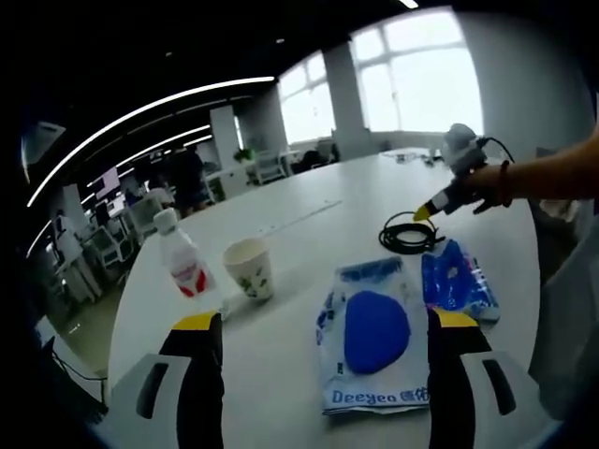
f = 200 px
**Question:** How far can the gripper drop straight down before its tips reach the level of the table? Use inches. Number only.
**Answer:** 4.4

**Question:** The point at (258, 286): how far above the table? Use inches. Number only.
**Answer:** 1.3

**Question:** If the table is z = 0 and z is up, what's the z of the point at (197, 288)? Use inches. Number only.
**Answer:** 2.9

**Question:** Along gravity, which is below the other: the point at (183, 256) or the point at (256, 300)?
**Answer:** point at (256, 300)

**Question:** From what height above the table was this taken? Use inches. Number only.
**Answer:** 8.3

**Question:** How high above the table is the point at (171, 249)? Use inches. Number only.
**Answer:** 5.3

